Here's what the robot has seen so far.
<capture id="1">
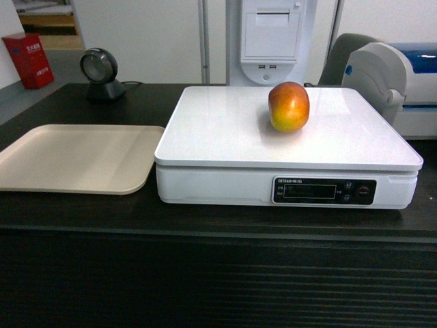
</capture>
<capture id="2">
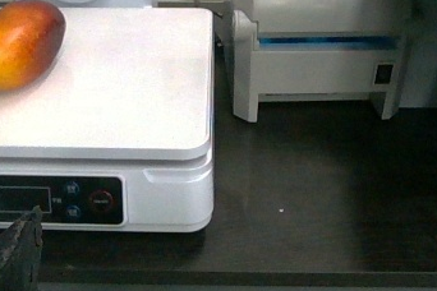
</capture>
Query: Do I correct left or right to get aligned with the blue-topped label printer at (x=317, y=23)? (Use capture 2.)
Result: Right.
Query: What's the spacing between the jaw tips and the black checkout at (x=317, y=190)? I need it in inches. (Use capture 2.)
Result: 14.2 inches.
